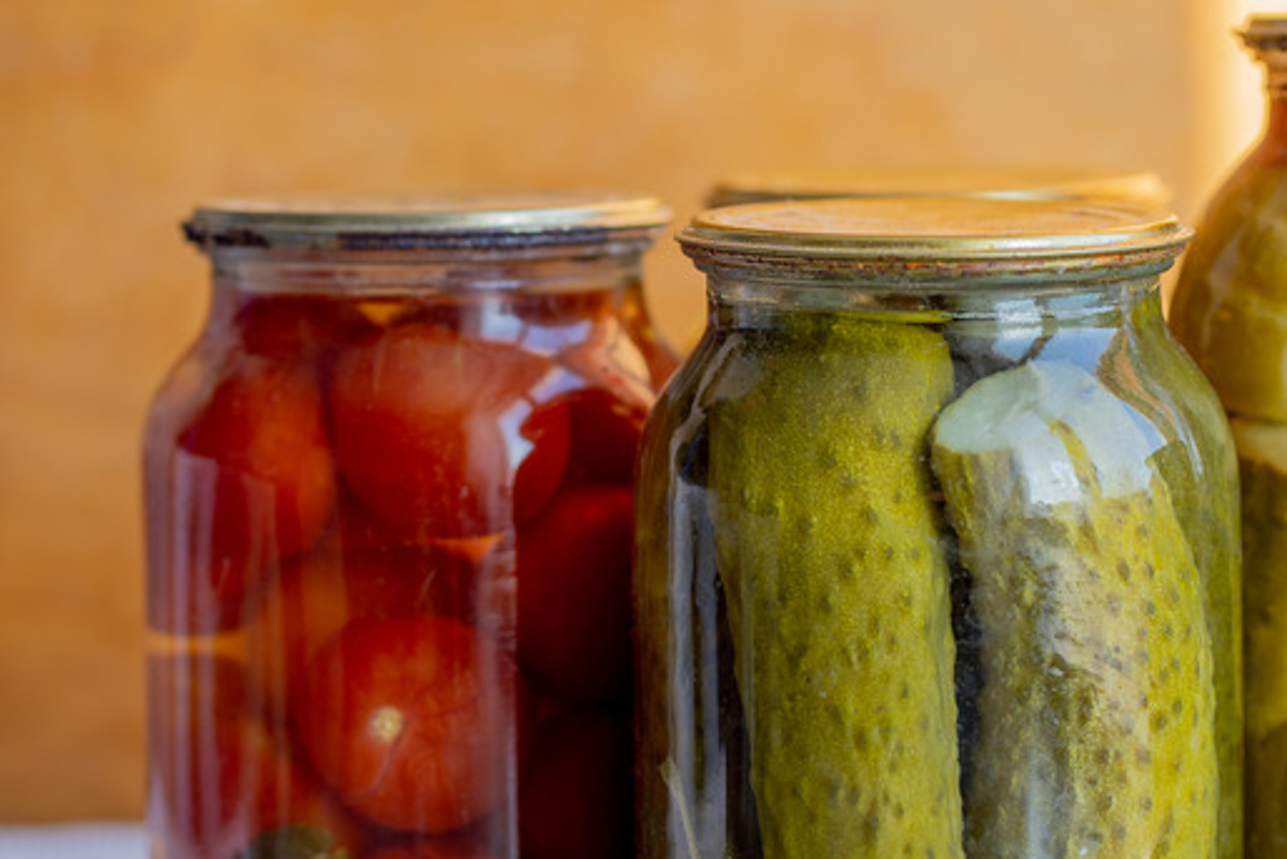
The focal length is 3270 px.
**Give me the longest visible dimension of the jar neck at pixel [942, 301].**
Around 3.1 inches long.

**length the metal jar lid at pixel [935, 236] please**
I'd guess 3.4 inches.

